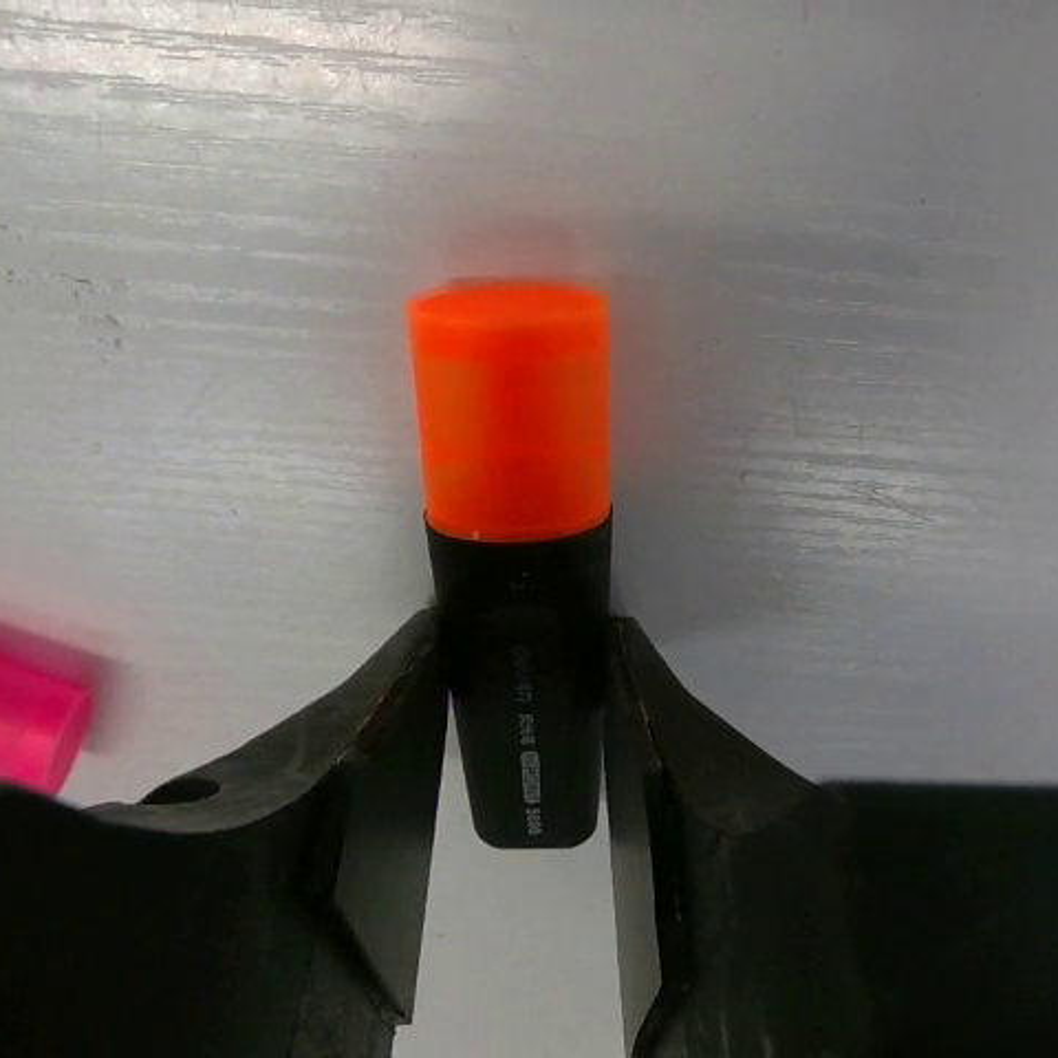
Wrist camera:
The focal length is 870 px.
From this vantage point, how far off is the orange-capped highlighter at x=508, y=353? 109 mm
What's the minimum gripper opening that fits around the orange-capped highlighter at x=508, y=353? 26 mm
